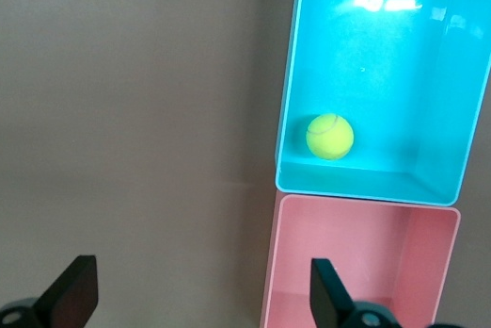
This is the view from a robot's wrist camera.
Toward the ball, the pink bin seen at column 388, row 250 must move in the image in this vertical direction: up.
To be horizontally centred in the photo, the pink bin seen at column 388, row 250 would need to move left.
